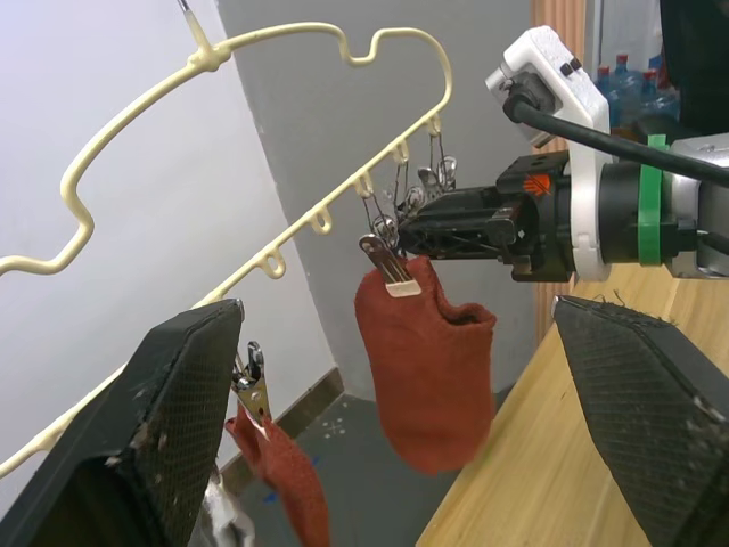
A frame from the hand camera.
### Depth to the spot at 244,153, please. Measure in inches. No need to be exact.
Around 38 in.

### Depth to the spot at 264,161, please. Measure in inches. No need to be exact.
Around 40 in.

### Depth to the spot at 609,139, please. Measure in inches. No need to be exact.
Around 6 in.

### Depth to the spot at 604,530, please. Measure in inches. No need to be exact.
Around 12 in.

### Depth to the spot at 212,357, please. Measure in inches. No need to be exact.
Around 3 in.

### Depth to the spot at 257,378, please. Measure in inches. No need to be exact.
Around 7 in.

